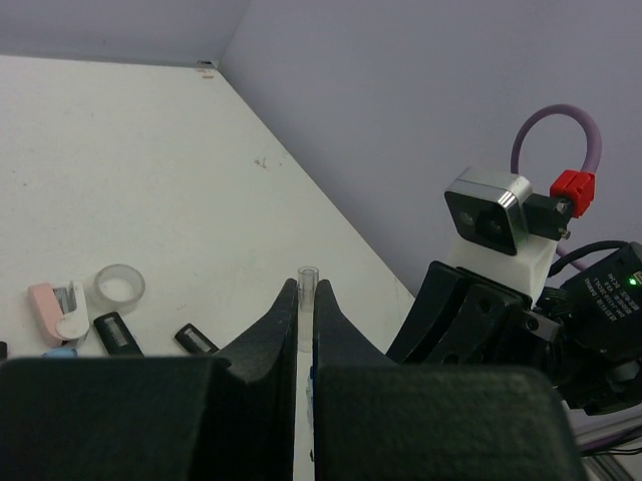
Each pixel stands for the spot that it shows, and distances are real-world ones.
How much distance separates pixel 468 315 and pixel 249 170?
54.4 centimetres

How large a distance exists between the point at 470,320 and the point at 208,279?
37.0 cm

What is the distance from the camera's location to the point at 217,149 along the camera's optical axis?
0.663 m

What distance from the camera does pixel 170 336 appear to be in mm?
422

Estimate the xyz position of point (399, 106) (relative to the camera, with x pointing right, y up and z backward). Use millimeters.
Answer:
(129, 245, -697)

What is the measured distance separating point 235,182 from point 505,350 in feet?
1.716

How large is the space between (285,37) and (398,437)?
86.1 cm

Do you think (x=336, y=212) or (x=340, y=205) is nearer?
(x=336, y=212)

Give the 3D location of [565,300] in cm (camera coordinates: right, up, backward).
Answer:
(15.4, -3.7, -25.0)

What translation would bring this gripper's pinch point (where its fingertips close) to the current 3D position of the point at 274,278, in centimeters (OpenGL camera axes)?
(-6.8, -2.5, -41.5)

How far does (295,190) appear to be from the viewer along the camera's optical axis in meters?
0.726

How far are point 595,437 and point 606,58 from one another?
591mm

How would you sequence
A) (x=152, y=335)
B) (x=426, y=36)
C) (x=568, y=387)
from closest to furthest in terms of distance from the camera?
(x=568, y=387), (x=152, y=335), (x=426, y=36)

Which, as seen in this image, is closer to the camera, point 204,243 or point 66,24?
point 204,243

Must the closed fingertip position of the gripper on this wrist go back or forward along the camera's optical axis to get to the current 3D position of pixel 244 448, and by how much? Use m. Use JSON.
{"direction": "back", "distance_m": 0.097}

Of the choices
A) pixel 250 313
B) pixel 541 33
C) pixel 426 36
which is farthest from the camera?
pixel 426 36

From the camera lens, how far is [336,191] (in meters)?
0.812

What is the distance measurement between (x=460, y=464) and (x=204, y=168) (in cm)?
63.5

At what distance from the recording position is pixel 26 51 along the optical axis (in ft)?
1.844

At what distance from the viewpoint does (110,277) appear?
1.365ft

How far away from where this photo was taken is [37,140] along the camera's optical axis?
0.470m

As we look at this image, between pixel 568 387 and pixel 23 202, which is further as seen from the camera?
pixel 23 202

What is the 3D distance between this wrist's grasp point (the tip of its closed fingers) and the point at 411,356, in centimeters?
9.2

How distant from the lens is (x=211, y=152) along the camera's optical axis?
0.648 m

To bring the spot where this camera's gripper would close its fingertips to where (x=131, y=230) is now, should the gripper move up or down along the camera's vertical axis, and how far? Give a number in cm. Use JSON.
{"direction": "up", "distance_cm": 4.0}

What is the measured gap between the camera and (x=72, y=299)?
36.8 cm

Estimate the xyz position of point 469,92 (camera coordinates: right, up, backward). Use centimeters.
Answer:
(23.2, 24.6, -63.2)
